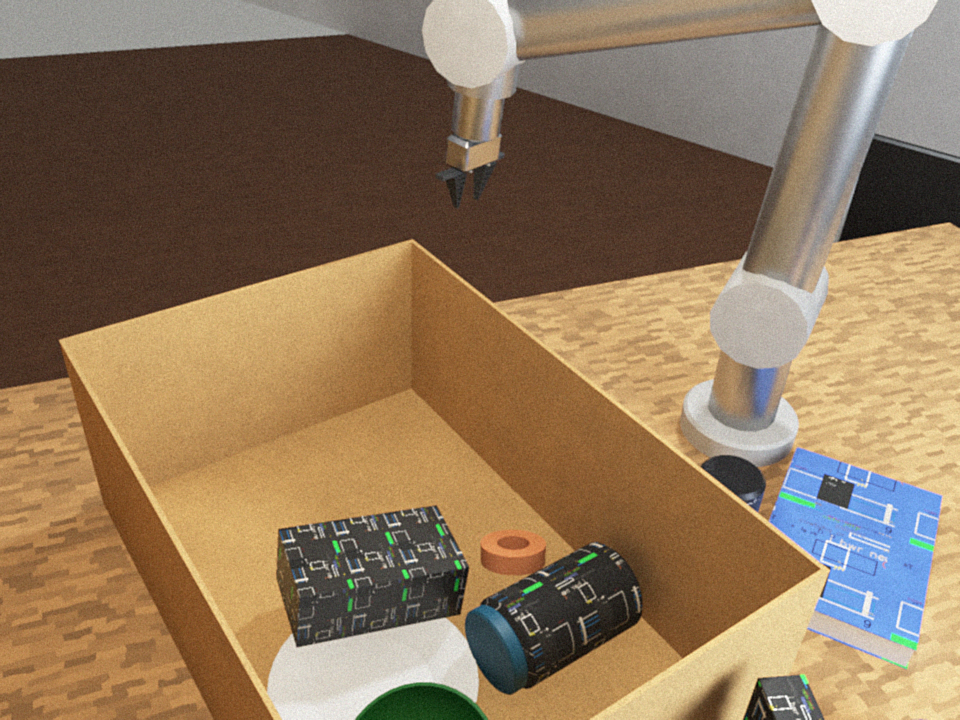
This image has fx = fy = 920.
What is the Euclidean distance between the book located at (862, 551) and the jar located at (553, 617), in inches?
=> 14.7 inches
Distance, the spot at (393, 644) to the box located at (369, 574), in inches?
=> 3.5 inches
Which is nearer to the camera, would you say: the spot at (868, 182) or the spot at (461, 473)?
=> The spot at (461, 473)
